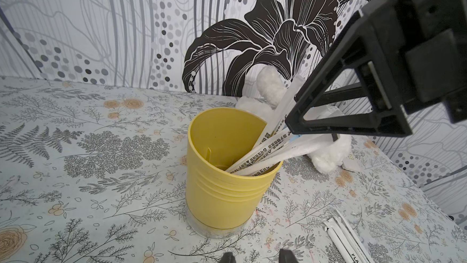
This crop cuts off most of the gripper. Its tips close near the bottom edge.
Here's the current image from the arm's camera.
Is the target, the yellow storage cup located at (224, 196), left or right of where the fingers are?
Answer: left
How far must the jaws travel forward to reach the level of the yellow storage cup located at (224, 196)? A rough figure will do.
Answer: 0.09 m
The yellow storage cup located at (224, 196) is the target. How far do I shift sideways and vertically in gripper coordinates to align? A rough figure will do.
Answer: 0.03 m left; 0.04 m down
